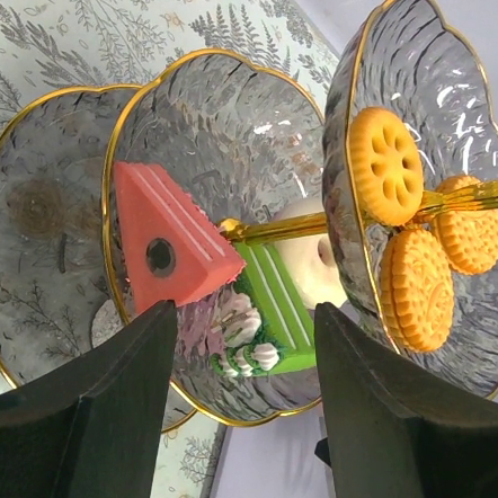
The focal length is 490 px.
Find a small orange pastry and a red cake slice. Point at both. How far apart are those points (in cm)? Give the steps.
Small orange pastry: at (382, 149), depth ≈ 17.6 cm
Red cake slice: at (183, 261), depth ≈ 20.7 cm
Difference in the image plane ≈ 8.8 cm
Depth difference = 20.7 - 17.6 = 3.1 cm
Straight-line distance = √(difference in the image plane² + depth difference²) = √(8.8² + 3.1²) = 9.3 cm
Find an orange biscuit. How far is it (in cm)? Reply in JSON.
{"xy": [468, 231], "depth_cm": 21.7}
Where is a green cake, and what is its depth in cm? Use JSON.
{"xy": [269, 353], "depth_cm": 22.6}
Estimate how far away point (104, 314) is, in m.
0.33
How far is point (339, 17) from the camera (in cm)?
59.8
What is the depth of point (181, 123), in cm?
24.8
